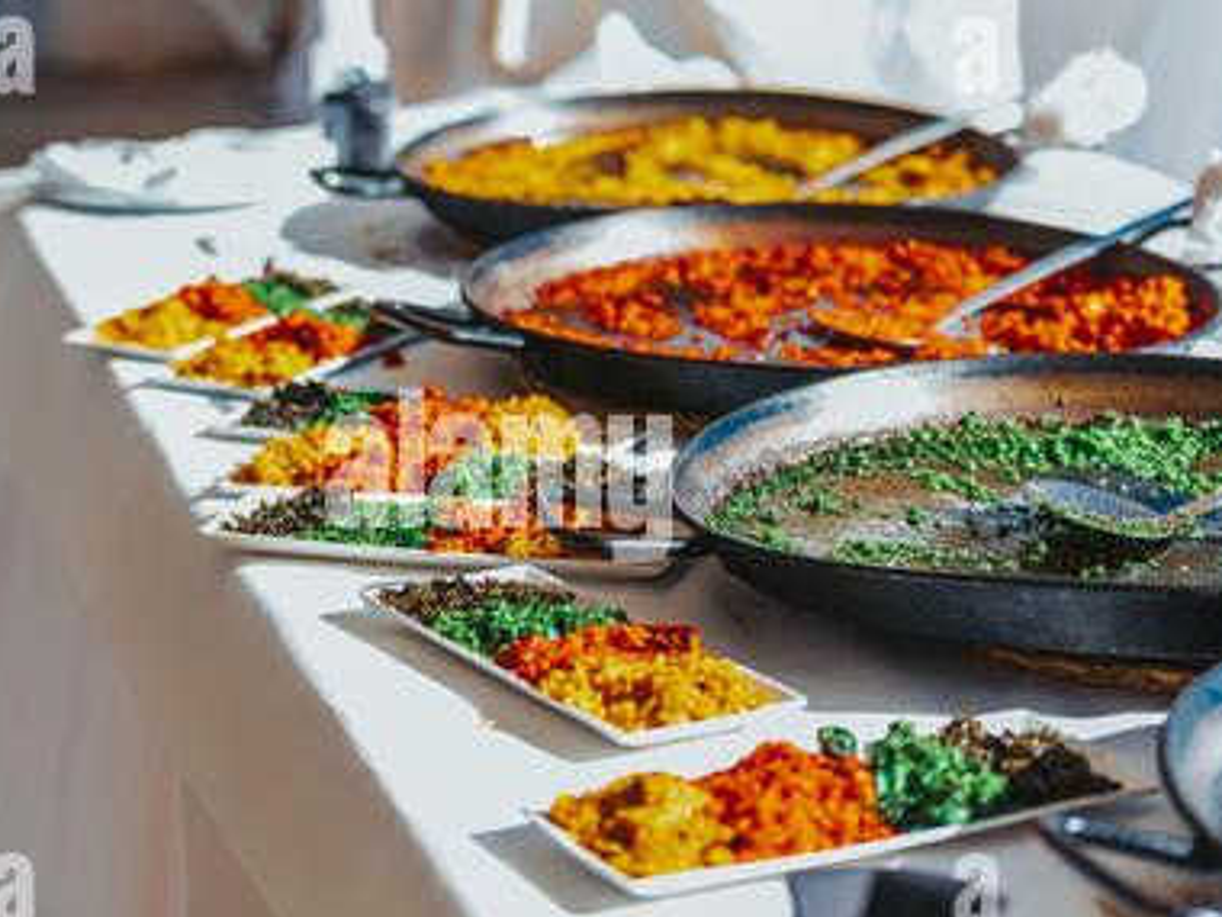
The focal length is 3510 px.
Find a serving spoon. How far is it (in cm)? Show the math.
Location: (898, 149)
Edge pixels: (795, 194), (1014, 101)
Size in the image = √((1014 − 795)² + (194 − 101)²) = 238 px
Real size ≈ 19.4 cm
Distance = focal length × real size / size in the image = 3510 × 19.4 / 238 = 286.1 cm
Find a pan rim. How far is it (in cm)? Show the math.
Location: (606, 101)
Edge pixels: (393, 159), (1011, 146)
Size in the image = √((1011 − 393)² + (159 − 146)²) = 618 px
Real size ≈ 51.3 cm
Distance = focal length × real size / size in the image = 3510 × 51.3 / 618 = 291.4 cm
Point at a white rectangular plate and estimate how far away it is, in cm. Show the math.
Location: (834, 854)
Edge pixels: (583, 867), (1149, 789)
Size in the image = √((1149 − 583)² + (867 − 789)²) = 571 px
Real size ≈ 26.9 cm
Distance = focal length × real size / size in the image = 3510 × 26.9 / 571 = 165.4 cm
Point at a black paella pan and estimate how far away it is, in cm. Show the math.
Location: (718, 230)
Edge pixels: (384, 313), (1201, 275)
Size in the image = √((1201 − 384)² + (313 − 275)²) = 818 px
Real size ≈ 56.8 cm
Distance = focal length × real size / size in the image = 3510 × 56.8 / 818 = 243.7 cm
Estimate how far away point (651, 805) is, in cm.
167.9
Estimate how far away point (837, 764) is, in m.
1.726
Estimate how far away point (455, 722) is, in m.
1.833
